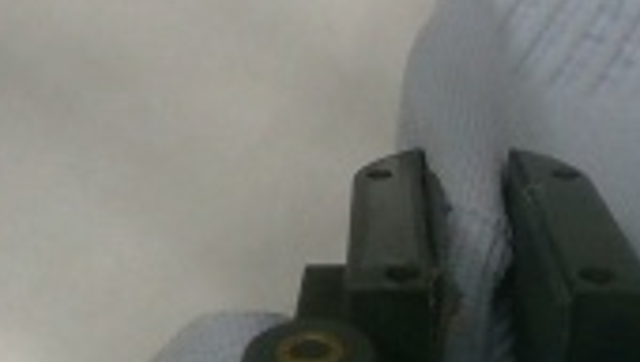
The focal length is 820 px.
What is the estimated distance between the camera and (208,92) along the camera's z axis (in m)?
0.175

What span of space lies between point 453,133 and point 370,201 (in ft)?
0.110

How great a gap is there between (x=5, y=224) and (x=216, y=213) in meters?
0.042

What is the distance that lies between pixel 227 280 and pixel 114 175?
0.110 feet

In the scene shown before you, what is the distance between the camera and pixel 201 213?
16.2 cm

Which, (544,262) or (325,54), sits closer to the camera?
(544,262)

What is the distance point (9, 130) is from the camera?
0.176 m

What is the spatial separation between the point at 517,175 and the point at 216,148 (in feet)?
0.258

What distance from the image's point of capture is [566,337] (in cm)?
7.6

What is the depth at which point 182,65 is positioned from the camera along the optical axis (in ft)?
0.585

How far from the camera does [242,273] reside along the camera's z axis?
0.511 feet

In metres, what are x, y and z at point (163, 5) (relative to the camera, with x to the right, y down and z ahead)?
(-0.034, -0.039, 0.186)

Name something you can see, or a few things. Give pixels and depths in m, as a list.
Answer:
- cloth (464,190): 0.108 m

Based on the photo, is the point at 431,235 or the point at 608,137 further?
the point at 608,137

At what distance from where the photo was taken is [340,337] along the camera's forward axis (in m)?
0.074

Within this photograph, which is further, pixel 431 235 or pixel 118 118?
pixel 118 118

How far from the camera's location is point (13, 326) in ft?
0.512

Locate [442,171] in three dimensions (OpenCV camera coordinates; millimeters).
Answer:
(17, -1, 114)
